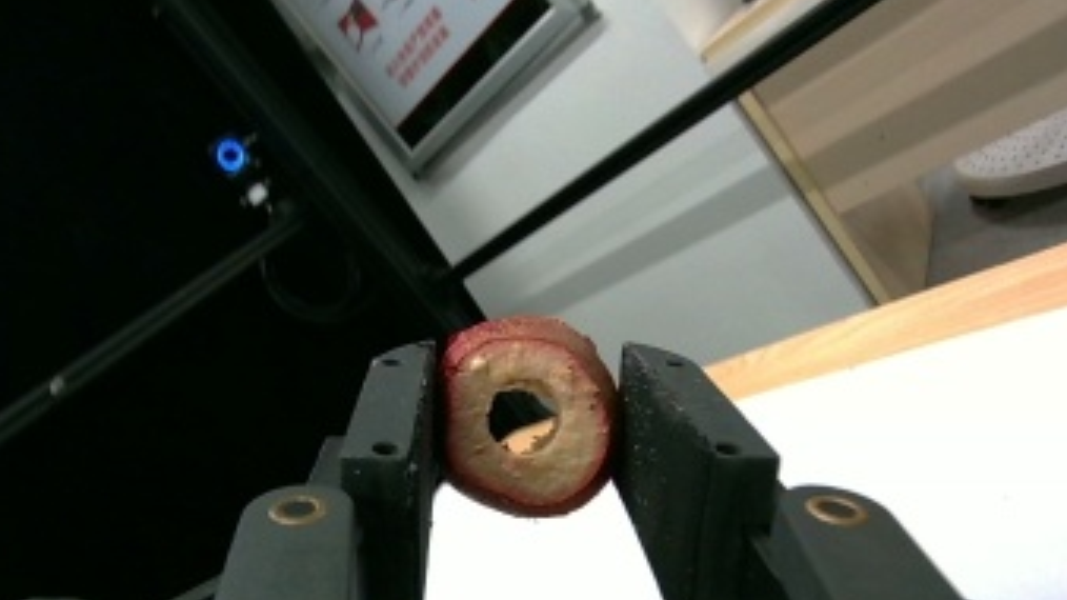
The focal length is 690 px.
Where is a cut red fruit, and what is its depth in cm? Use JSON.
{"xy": [535, 472], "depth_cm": 10.5}
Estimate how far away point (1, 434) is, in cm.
112.4
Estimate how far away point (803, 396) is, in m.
0.388
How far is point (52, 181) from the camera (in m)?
1.308
